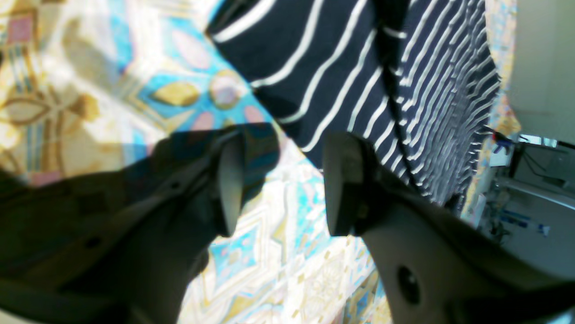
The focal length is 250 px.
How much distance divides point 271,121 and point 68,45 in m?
0.08

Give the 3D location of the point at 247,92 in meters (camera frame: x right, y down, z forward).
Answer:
(-0.019, -0.033, 0.118)

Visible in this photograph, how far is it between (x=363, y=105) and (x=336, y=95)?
37mm

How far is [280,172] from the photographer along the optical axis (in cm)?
14.4

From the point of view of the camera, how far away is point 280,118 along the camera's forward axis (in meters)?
0.13

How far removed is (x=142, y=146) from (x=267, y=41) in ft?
0.23

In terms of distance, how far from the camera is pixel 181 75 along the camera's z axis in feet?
0.32

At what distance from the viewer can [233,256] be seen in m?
0.14

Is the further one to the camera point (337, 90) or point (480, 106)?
point (480, 106)

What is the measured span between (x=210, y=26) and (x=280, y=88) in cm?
4.4

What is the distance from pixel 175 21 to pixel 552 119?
105.8cm

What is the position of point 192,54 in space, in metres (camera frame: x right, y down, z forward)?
(-0.037, -0.042, 0.097)

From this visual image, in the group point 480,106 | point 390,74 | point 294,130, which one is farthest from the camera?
point 480,106

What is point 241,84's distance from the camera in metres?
0.12

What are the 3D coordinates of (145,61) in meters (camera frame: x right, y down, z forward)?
(-0.050, -0.035, 0.088)

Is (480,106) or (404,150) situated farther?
(480,106)

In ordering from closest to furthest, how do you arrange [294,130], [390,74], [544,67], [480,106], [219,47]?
[219,47], [294,130], [390,74], [480,106], [544,67]

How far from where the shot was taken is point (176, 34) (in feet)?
0.30

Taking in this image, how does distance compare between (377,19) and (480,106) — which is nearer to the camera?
(377,19)

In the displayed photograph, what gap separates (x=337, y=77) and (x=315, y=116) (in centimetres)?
3.1

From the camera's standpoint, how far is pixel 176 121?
0.327 ft

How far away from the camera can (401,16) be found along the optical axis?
178 mm

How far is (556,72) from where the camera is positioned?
0.62 m
